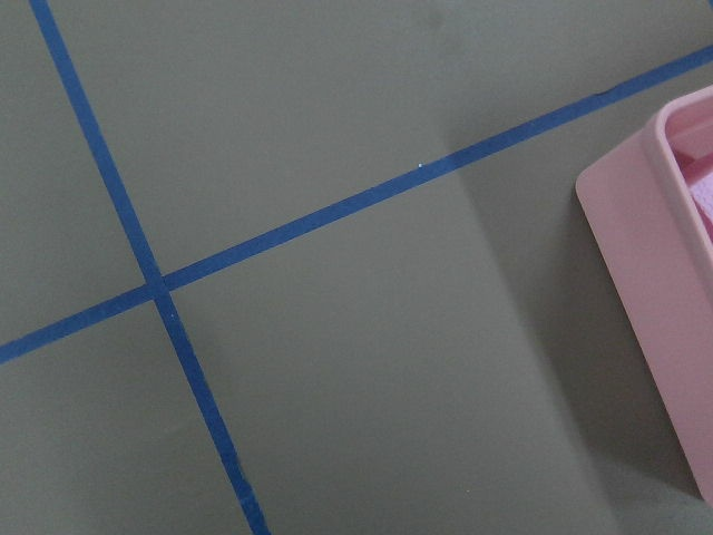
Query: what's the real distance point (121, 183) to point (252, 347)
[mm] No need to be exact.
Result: 128
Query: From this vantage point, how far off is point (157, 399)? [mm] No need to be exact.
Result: 310
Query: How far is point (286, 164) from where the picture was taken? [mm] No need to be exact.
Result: 319
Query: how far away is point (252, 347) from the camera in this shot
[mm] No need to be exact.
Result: 314
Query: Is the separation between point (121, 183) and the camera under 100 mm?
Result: no
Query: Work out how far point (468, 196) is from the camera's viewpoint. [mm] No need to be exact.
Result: 323
